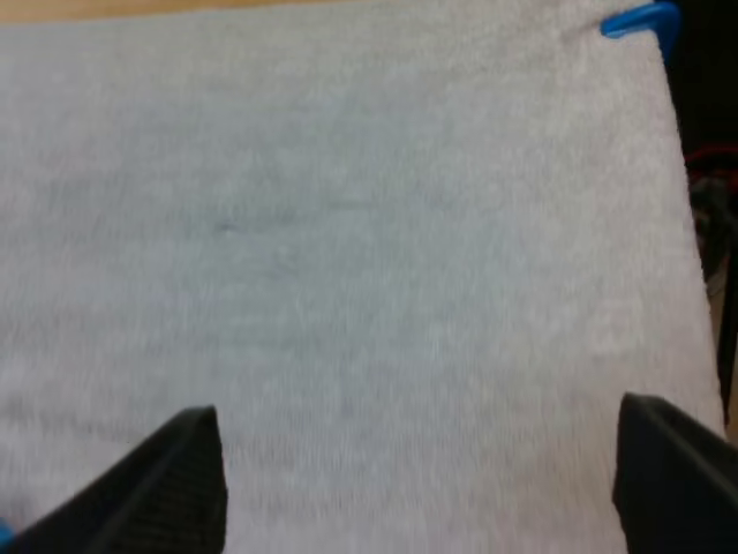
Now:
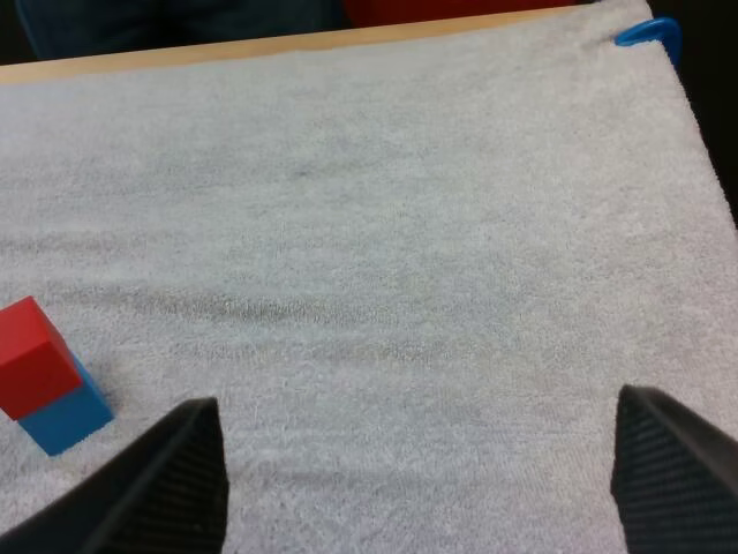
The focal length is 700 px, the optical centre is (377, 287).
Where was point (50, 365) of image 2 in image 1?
out of view
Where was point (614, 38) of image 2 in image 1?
[600, 24]
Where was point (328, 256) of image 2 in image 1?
[261, 361]
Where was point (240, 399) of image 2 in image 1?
out of view
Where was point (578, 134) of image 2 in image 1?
[549, 186]
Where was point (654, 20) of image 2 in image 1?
[651, 5]
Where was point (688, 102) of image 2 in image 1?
[679, 140]
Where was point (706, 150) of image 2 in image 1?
[692, 222]
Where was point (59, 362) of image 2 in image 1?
out of view
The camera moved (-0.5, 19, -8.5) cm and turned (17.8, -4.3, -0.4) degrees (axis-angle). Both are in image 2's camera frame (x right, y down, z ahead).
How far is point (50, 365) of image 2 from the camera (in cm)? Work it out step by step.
In image 1: out of view, so can't triangulate
Depth ≈ 35.8 cm
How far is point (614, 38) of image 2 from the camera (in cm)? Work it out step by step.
In image 1: (600, 24)
Lens distortion: small
With the camera's turn undone = (600, 24) rotated by (-17.8, 4.3, 0.4) degrees = (644, 251)
Parallax in y = 251 − 38 = 213 px
Pixels from centre = 251 − 287 = -36 px
Depth = (focal length × move down − pixels from centre × move ahead) / parallax = (700 × 19 − (-36) × (-8.5)) / 213 = (13300 − 306) / 213 = 12994 / 213 = 61.0 cm
